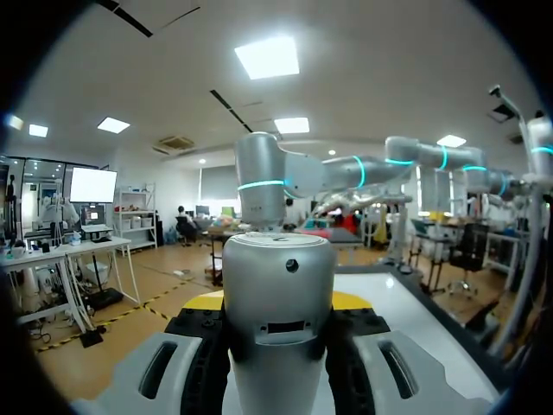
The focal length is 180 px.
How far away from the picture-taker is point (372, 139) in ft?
11.59

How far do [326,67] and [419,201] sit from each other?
14.441 ft

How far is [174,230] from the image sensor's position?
4809mm

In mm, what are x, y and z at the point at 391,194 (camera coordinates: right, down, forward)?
(1313, -231, 1876)

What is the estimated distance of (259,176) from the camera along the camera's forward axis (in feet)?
1.17

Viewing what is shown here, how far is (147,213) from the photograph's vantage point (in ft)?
12.89

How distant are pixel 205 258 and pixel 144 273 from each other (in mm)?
1433

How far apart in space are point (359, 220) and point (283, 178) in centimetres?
457.8

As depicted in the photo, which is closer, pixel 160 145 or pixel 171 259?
pixel 171 259

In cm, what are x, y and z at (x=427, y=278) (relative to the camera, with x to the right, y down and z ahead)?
(217.2, 96.7, 194.1)

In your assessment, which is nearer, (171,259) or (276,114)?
(276,114)

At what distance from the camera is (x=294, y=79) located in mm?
1824

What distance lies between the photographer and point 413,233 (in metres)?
2.11

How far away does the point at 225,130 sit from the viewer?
3307mm

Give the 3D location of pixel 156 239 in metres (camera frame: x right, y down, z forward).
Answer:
(-3.361, 0.713, 4.116)

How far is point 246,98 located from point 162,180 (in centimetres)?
377.0

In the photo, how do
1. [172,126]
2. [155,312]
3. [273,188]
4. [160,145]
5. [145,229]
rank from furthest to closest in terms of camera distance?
[145,229] > [160,145] > [172,126] > [155,312] > [273,188]

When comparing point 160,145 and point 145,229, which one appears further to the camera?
point 145,229

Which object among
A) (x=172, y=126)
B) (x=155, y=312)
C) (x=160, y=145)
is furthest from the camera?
(x=160, y=145)

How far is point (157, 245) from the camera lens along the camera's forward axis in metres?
4.12

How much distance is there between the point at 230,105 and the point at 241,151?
2658 mm

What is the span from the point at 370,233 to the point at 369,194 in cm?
279.0

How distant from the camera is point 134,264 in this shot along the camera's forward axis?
2490 mm
